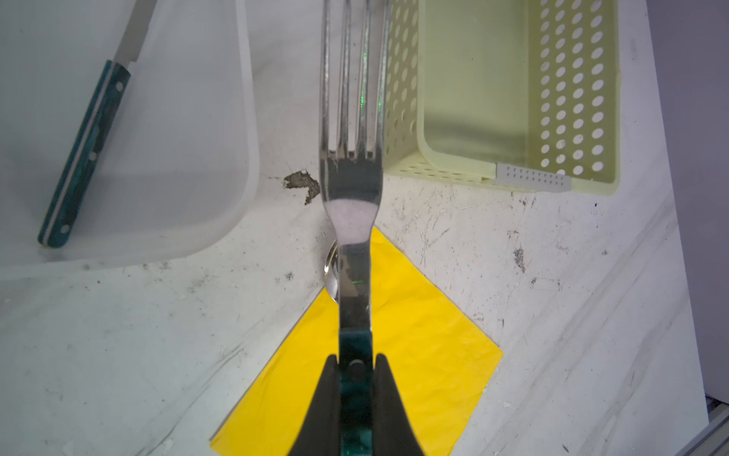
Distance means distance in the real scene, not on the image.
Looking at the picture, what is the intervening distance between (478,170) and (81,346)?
0.29m

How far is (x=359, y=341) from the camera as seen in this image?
0.09 metres

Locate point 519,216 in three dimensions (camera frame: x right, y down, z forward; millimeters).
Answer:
(190, -9, 300)

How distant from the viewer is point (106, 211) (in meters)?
0.18

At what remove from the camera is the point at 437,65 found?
267 mm

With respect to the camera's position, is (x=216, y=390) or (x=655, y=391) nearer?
(x=216, y=390)

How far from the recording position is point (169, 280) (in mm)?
188

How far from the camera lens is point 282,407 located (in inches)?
8.11

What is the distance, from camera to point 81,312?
17.1 centimetres

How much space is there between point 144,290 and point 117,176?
7.7cm

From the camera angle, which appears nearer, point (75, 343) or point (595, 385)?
point (75, 343)

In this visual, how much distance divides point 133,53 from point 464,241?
0.32m

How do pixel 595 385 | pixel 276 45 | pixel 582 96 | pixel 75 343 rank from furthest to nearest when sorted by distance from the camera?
pixel 595 385 → pixel 582 96 → pixel 276 45 → pixel 75 343

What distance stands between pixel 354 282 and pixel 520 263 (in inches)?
11.08

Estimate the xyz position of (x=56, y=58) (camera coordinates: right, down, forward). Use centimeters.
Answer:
(-20.2, -10.4, 17.1)

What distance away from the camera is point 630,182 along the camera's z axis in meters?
0.37

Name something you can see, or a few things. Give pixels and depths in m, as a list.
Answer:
- fork (351, 185): 0.093 m

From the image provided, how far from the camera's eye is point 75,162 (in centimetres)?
15.9
